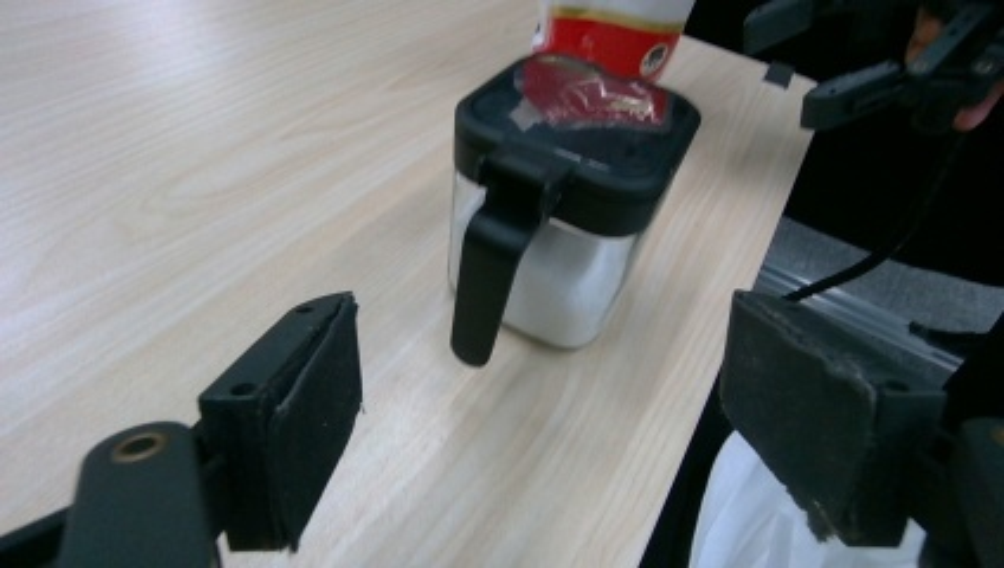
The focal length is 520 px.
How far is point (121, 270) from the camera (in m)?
0.216
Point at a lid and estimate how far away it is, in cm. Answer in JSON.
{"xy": [607, 124], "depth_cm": 18.3}
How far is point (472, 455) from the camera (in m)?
0.183
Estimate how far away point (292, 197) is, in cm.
25.9
